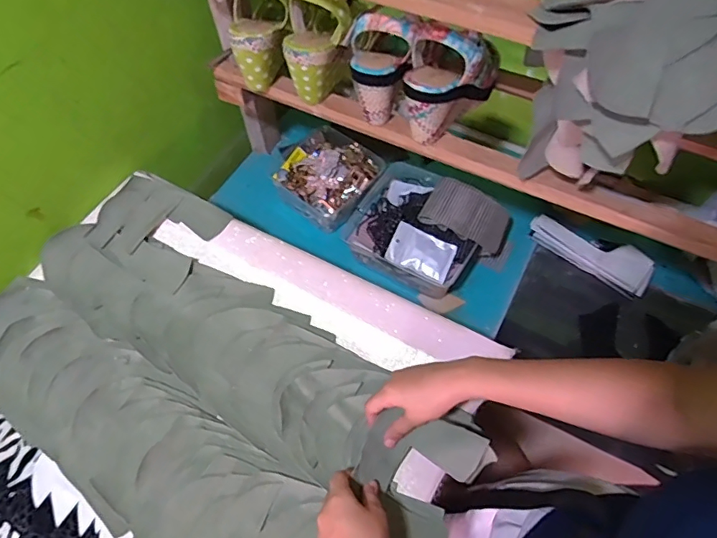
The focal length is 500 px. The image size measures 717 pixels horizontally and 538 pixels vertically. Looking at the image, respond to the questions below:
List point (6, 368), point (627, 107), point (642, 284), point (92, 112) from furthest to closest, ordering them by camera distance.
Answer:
point (642, 284) → point (92, 112) → point (6, 368) → point (627, 107)

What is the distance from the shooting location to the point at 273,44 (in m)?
0.646

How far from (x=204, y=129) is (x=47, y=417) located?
553 mm

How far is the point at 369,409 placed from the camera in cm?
54.6

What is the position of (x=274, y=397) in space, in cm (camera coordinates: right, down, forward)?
(-10.1, 15.3, 59.3)

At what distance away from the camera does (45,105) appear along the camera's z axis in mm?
608

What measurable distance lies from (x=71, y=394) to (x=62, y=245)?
233 mm

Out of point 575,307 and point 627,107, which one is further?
point 575,307

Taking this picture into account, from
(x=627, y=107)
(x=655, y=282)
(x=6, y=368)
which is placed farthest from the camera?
(x=655, y=282)

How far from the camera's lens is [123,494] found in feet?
1.739

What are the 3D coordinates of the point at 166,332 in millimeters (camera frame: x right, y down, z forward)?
(-248, 82, 633)

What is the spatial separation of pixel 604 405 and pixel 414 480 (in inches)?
8.88

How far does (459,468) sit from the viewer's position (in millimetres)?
536

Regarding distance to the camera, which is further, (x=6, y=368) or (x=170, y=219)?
(x=170, y=219)

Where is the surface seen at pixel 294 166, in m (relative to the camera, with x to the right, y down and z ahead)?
(-0.114, -0.181, 0.873)

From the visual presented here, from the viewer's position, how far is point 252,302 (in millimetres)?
661

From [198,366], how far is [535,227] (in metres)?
0.570

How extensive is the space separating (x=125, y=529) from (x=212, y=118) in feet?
2.244

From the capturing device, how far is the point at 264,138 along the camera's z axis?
949 mm

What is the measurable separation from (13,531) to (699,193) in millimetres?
1124

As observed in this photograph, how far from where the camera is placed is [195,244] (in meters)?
0.703

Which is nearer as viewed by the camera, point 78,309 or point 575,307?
point 78,309

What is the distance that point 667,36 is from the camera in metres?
0.410
